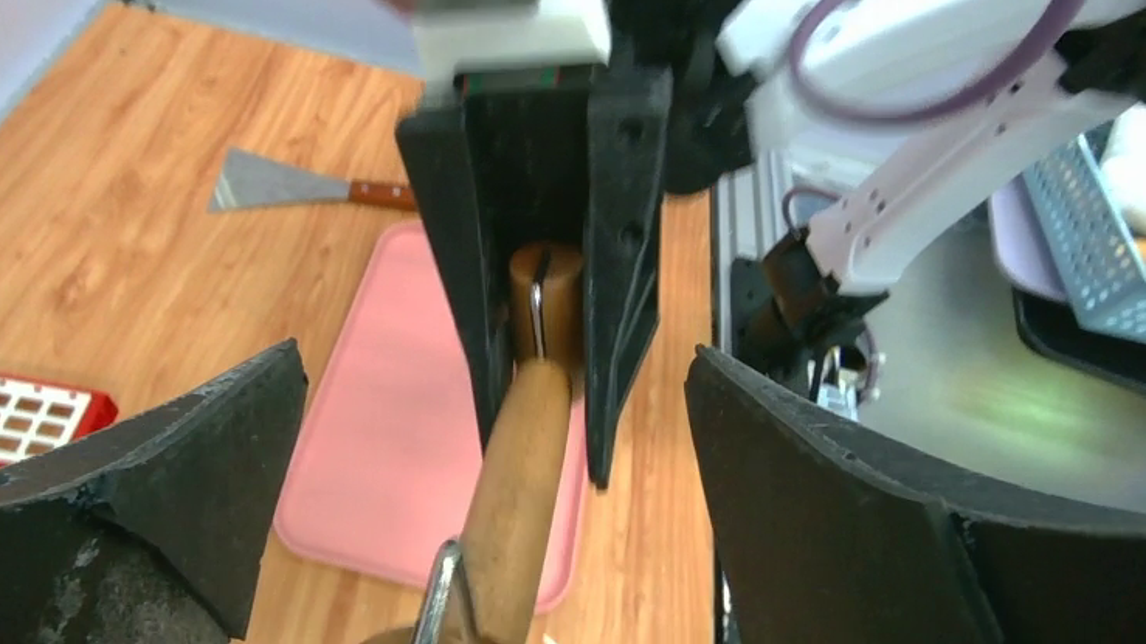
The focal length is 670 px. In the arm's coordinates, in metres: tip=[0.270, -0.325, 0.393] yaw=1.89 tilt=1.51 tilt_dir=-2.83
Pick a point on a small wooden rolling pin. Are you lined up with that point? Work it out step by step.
Small wooden rolling pin: pixel (514, 502)
Where the gripper would land if it went straight down: (428, 627)
Gap right in the picture ≈ 0.012 m
Gap up in the picture ≈ -0.015 m (measured in the arm's xy plane; from this camera angle, the point appears above the landing spot)
Picture right, in the arm's axes = (cos(yaw), sin(yaw)) = (cos(1.89), sin(1.89)) = (-0.314, 0.949)
Picture up, in the arm's axes = (-sin(yaw), cos(yaw)) = (-0.949, -0.314)
Move = gap right × picture right + gap up × picture up = 0.012 × (-0.314, 0.949) + (-0.015) × (-0.949, -0.314) = (0.010, 0.016) m
Goal = tip + move = (0.270, -0.325) + (0.010, 0.016) = (0.280, -0.309) m
Length of the move = √(0.010² + 0.016²) = 0.019 m
Lined up (within 0.02 m)? 0.019 < 0.02, so yes
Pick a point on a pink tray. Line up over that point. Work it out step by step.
Pink tray: pixel (385, 460)
Where the gripper would land if it went straight down: (428, 627)
Gap right in the picture ≈ -0.041 m
Gap up in the picture ≈ 0.115 m
Picture right, in the arm's axes = (cos(yaw), sin(yaw)) = (cos(1.89), sin(1.89)) = (-0.314, 0.949)
Picture up, in the arm's axes = (-sin(yaw), cos(yaw)) = (-0.949, -0.314)
Move = gap right × picture right + gap up × picture up = -0.041 × (-0.314, 0.949) + 0.115 × (-0.949, -0.314) = (-0.096, -0.075) m
Goal = tip + move = (0.270, -0.325) + (-0.096, -0.075) = (0.174, -0.400) m
Length of the move = √((-0.096)² + (-0.075)²) = 0.122 m
Already lined up (within 0.02 m)? 0.122 ≥ 0.02, so no
